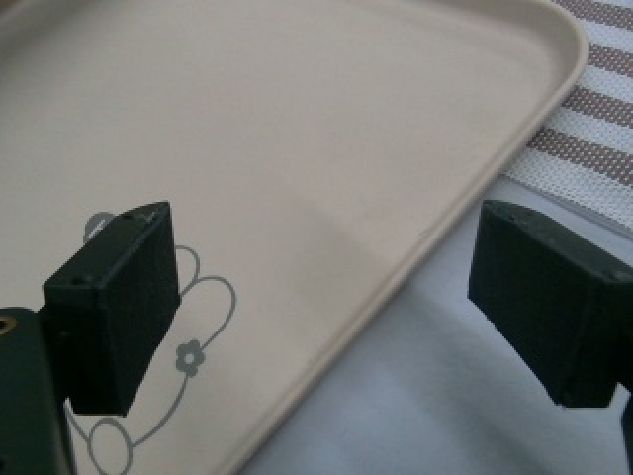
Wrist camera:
camera to the surface at <113, 327> distance pls
Answer in a sentence.

The estimated depth of the surface at <113, 327> from the camera is 71 mm.

camera to the surface at <36, 274> distance pls
Answer in a sentence.

The estimated depth of the surface at <36, 274> from the camera is 179 mm.

camera to the surface at <169, 305> distance pls
Answer in a sentence.

The estimated depth of the surface at <169, 305> from the camera is 98 mm.

camera to the surface at <594, 276> distance pls
Answer in a sentence.

The estimated depth of the surface at <594, 276> from the camera is 71 mm.

camera to the surface at <554, 408> distance pls
Answer in a sentence.

The estimated depth of the surface at <554, 408> from the camera is 115 mm.

